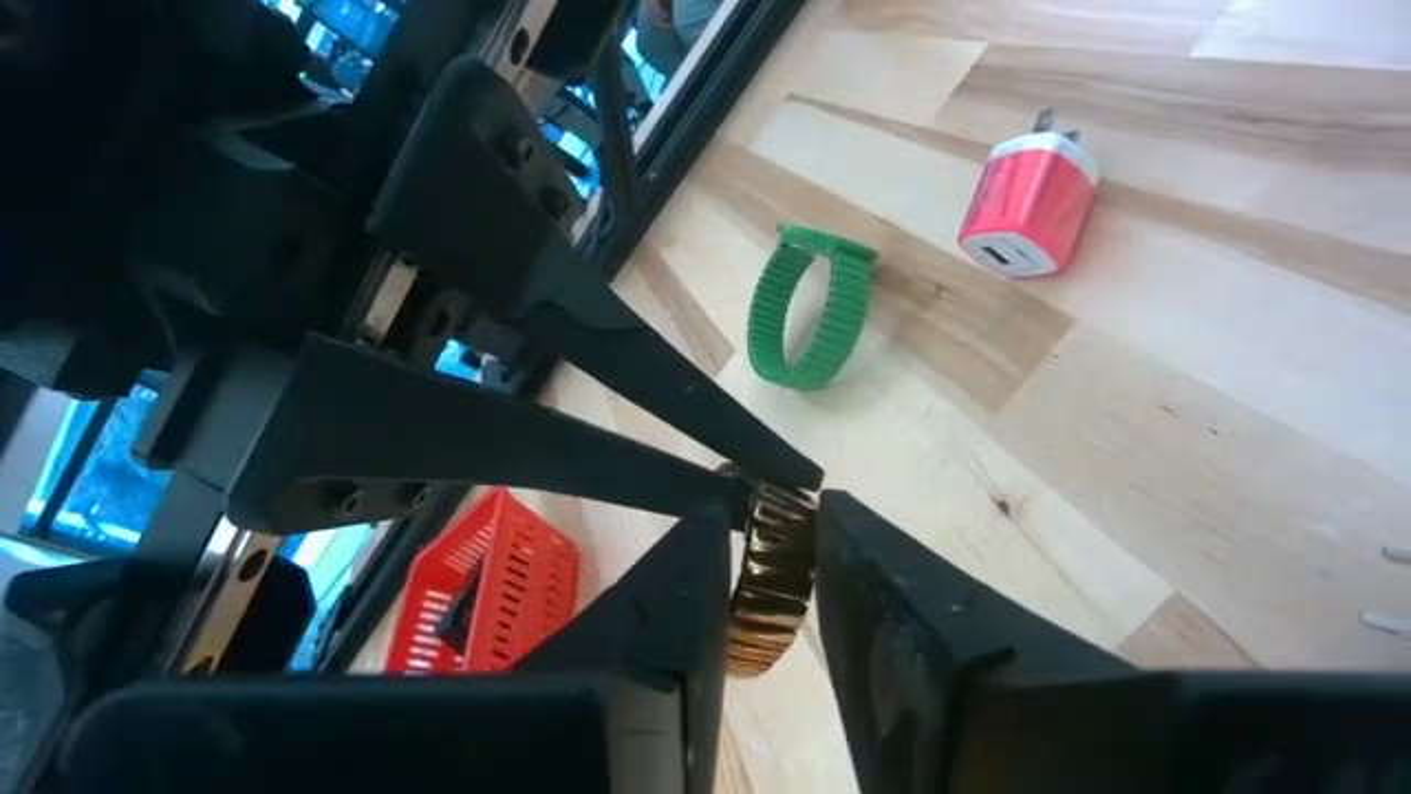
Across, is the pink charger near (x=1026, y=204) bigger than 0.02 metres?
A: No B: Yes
B: Yes

